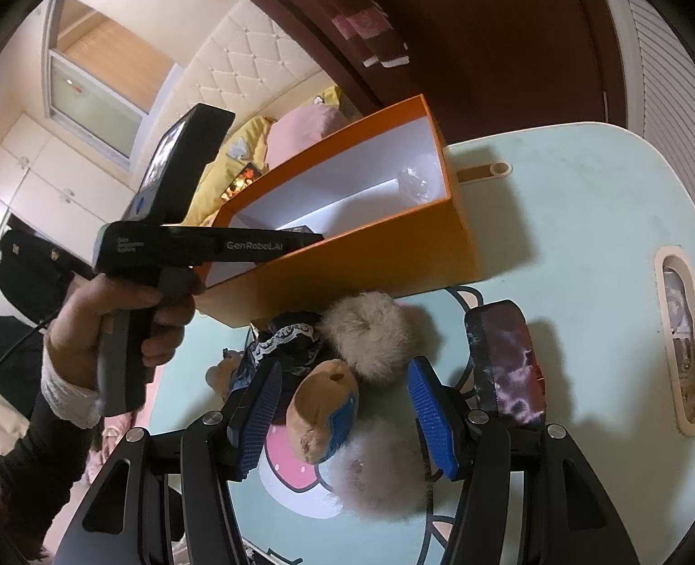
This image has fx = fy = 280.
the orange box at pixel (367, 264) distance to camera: 5.9 inches.
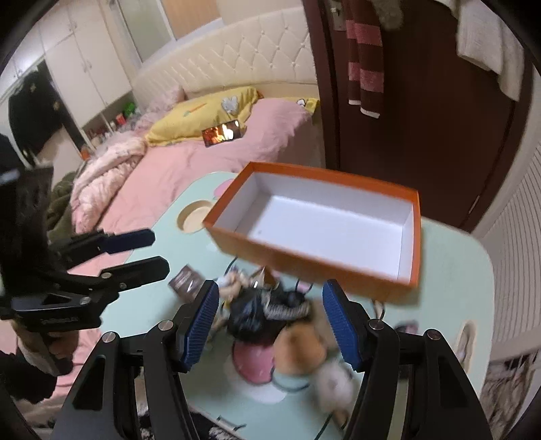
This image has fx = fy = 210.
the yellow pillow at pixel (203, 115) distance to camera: 28.1 inches.
